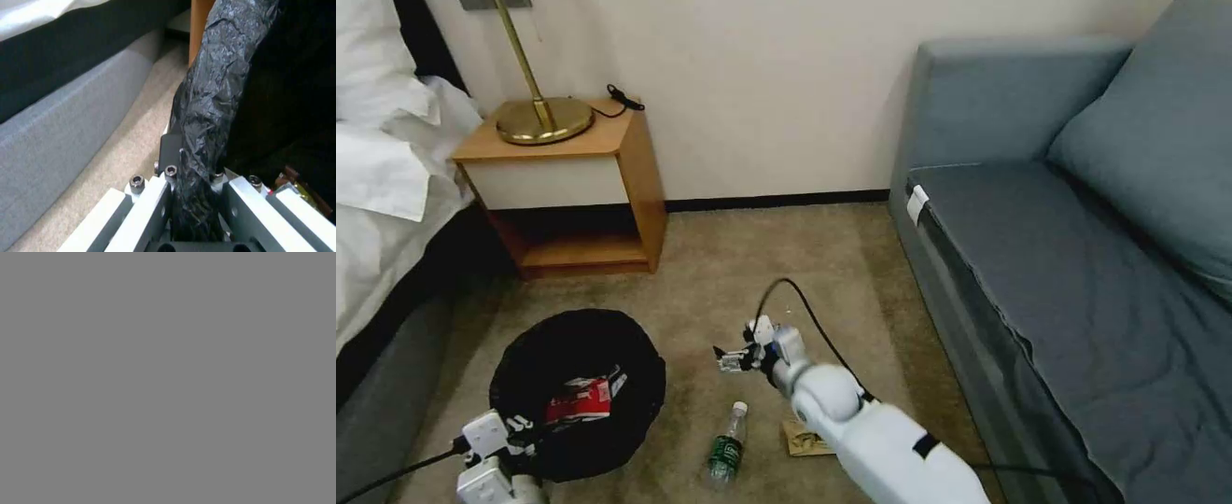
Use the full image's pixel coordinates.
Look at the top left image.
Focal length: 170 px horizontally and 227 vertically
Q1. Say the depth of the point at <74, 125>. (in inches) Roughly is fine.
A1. 17 in

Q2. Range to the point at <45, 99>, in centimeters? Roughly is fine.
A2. 38 cm

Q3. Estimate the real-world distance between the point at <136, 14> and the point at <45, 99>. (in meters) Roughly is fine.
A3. 0.31 m

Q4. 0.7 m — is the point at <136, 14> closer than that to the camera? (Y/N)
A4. Y

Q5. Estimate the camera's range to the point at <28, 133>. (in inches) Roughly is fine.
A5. 13 in

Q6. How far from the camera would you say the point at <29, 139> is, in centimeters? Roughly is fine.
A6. 35 cm

